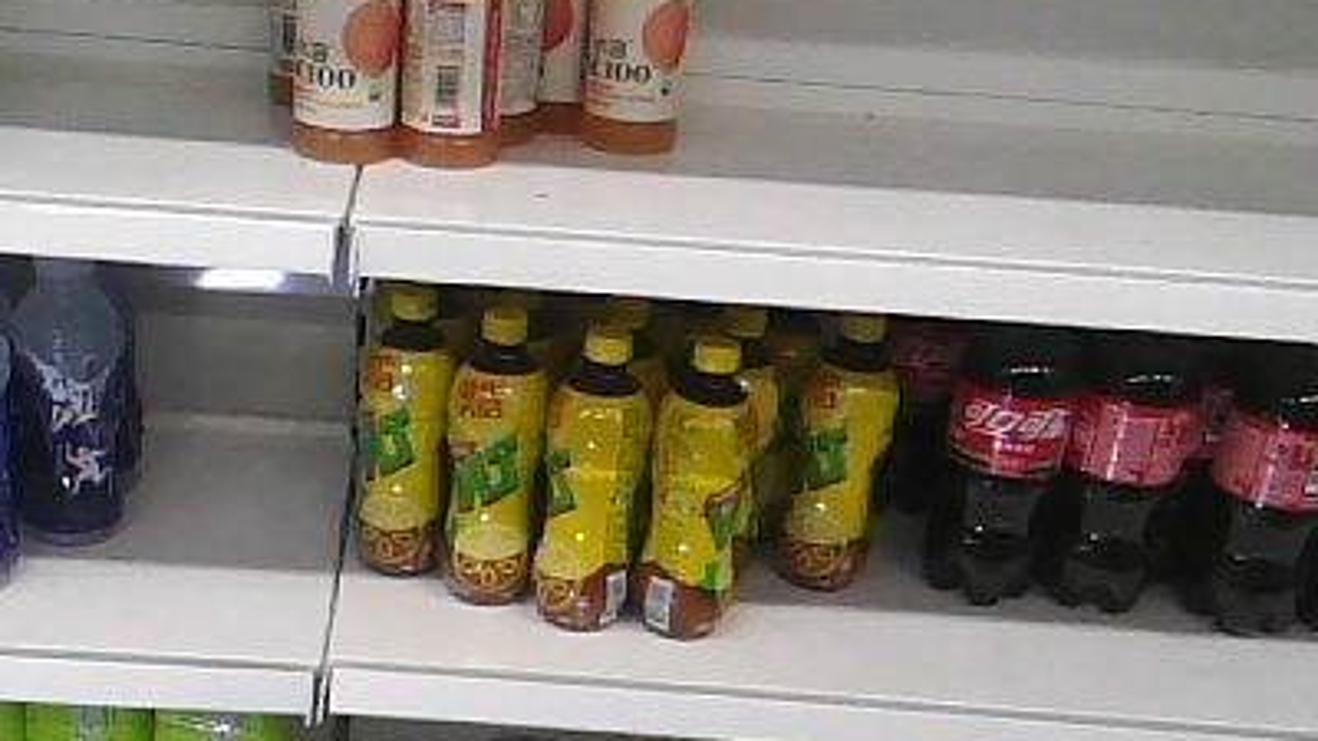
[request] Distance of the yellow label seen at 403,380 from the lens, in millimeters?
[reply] 1086 millimeters.
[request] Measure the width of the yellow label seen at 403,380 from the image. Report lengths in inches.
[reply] 2.2 inches.
